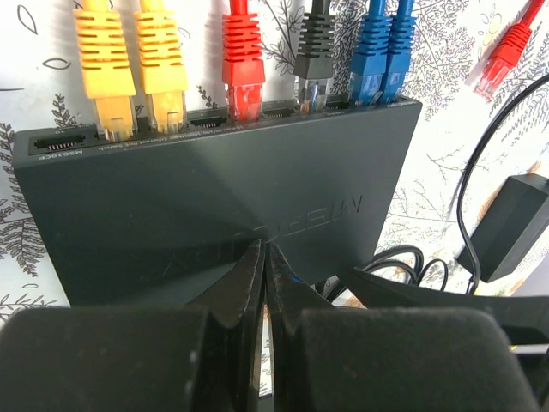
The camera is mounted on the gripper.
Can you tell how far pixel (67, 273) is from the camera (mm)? It's roughly 107 millimetres from the lens.
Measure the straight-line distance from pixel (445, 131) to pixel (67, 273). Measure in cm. Best guess: 22.4 centimetres.
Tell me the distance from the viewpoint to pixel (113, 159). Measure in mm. 96 millimetres or so.
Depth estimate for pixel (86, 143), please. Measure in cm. 9.8 centimetres, roughly.
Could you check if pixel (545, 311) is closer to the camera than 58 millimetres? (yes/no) no
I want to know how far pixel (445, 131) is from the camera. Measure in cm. Estimated at 21.9 centimetres.
